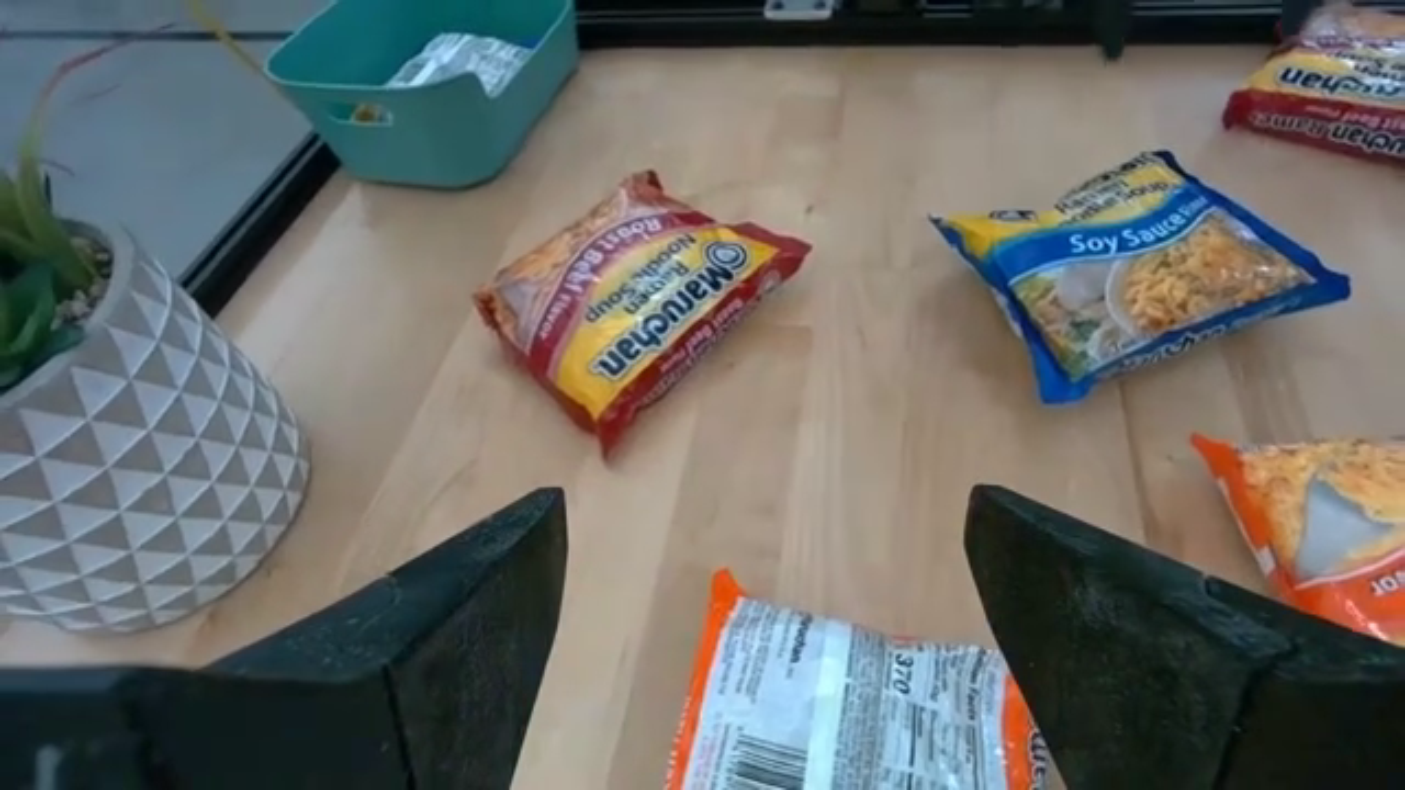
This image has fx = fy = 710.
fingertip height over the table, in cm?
16.8 centimeters
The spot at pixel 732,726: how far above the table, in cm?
3.1 centimeters
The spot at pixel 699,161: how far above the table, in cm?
0.0 centimeters
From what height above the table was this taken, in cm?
26.7 centimeters
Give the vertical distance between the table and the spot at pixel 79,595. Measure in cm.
4.4 centimeters
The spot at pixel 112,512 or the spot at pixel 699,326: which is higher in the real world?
the spot at pixel 112,512
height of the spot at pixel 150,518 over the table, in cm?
6.0 centimeters
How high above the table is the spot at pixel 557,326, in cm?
3.7 centimeters
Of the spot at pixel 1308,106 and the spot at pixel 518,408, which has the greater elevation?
the spot at pixel 1308,106
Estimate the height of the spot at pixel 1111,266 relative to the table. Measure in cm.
4.1 centimeters
